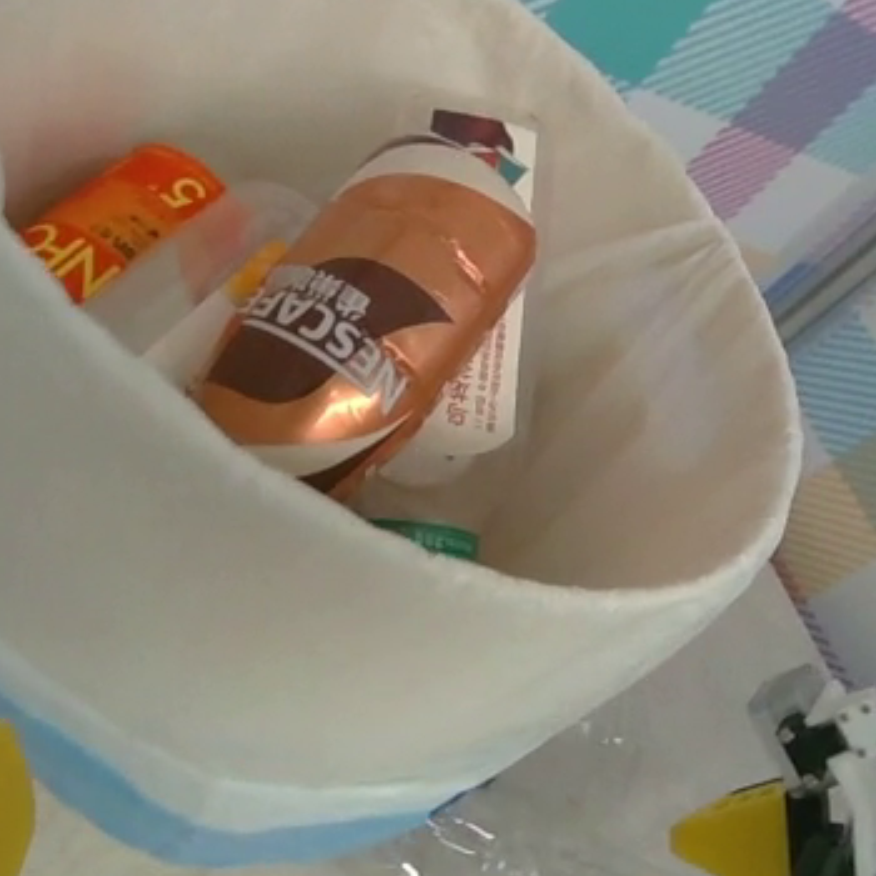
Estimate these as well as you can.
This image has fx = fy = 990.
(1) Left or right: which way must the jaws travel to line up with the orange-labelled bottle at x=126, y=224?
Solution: Left
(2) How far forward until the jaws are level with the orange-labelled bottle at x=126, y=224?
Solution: About 0.246 meters
